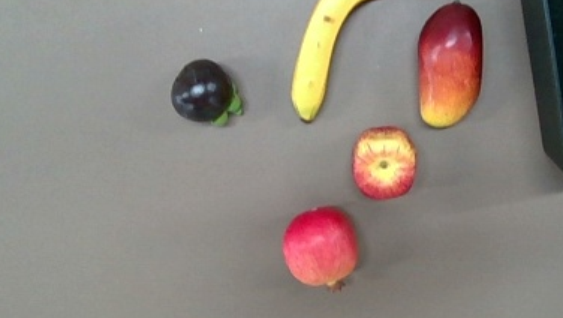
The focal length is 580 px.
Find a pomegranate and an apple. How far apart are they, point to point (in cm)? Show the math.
Pomegranate: pixel (319, 243), depth ≈ 56.4 cm
Apple: pixel (382, 153), depth ≈ 56.2 cm
Difference across the image ≈ 10.7 cm
Depth difference = 56.4 - 56.2 = 0.2 cm
Total distance = √(difference across the image² + depth difference²) = √(10.7² + 0.2²) = 10.7 cm
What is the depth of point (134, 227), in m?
0.634
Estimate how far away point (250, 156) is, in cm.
62.1
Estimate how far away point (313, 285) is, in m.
0.585
